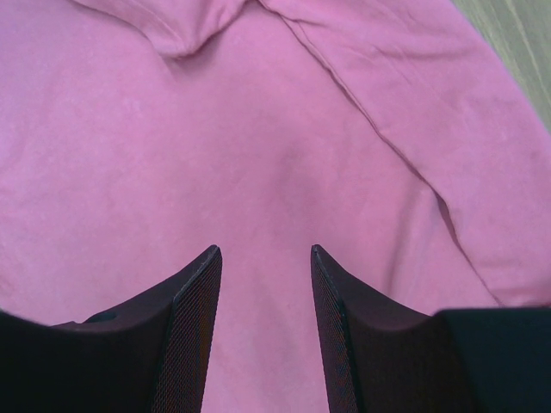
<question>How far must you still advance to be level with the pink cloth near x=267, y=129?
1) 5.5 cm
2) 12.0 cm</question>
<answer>2) 12.0 cm</answer>
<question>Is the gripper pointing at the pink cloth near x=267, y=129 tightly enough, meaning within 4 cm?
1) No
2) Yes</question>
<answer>2) Yes</answer>
